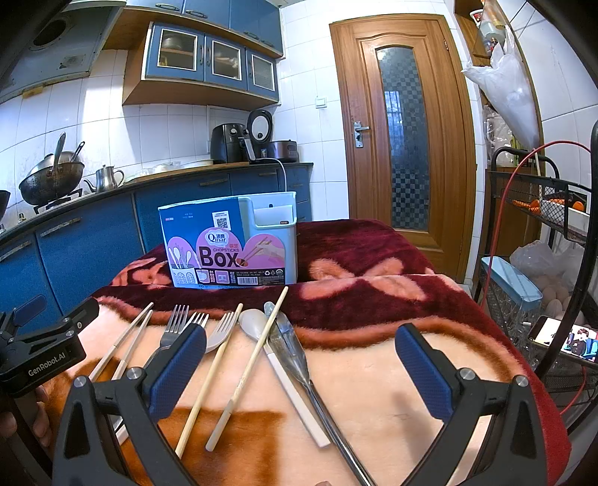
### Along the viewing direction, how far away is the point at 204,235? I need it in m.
0.263

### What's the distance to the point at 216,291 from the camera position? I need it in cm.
28.2

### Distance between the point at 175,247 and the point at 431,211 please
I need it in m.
1.437

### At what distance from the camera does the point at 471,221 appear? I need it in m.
1.131

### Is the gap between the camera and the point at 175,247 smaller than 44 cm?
yes

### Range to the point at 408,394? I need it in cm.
11.9

